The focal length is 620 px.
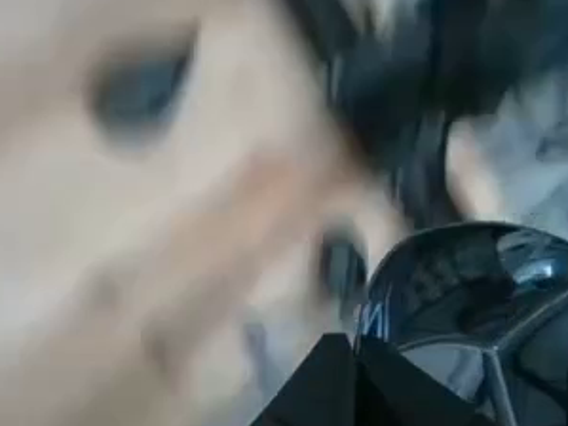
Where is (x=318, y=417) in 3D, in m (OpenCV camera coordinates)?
(0.004, 0.024, 0.072)

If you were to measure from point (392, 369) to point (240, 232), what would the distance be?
36.3 centimetres

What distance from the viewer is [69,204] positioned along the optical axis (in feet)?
1.201

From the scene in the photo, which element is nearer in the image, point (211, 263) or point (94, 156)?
point (94, 156)

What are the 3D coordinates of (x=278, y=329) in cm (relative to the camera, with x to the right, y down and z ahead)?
(-0.4, 8.5, 44.7)

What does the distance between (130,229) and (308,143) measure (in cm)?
19.1

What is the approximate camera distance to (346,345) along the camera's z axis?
10.0 cm

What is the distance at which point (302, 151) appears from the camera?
0.516 metres

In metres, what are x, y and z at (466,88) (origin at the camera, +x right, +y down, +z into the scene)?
(0.151, -0.102, 0.515)

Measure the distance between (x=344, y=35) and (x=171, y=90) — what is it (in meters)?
0.198

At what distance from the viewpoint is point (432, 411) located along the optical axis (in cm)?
7.4

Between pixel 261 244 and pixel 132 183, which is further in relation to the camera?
pixel 261 244

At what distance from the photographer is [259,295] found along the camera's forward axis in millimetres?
444

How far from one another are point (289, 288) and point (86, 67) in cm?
20.8

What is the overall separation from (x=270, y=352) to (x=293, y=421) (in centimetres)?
37.1

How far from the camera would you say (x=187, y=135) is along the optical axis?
1.440ft

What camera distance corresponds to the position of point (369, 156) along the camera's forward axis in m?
0.572

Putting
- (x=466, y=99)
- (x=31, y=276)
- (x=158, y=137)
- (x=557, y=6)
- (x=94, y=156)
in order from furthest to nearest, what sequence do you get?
(x=466, y=99)
(x=557, y=6)
(x=158, y=137)
(x=94, y=156)
(x=31, y=276)

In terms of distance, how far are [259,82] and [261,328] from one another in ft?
0.643

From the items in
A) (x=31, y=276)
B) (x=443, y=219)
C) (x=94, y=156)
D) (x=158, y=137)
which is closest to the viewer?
(x=31, y=276)

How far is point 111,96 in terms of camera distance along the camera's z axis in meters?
0.401

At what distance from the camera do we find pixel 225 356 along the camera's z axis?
41.1cm

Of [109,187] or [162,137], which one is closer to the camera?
[109,187]
